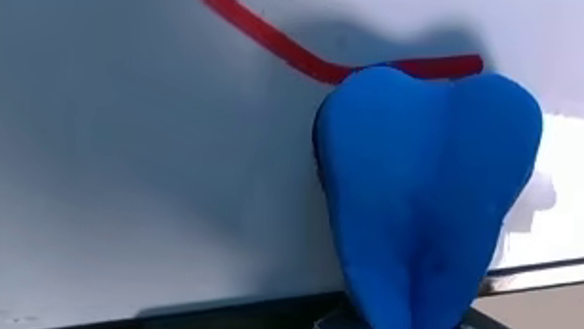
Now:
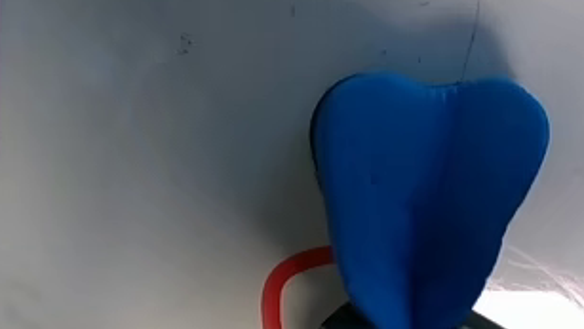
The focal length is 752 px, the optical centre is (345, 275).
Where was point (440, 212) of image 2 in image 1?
moved
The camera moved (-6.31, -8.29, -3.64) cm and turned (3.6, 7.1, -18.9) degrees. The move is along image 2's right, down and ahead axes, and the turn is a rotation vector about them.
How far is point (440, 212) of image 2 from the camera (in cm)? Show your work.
Same point in image 1: it moved, so can't triangulate
Depth ≈ 10.9 cm
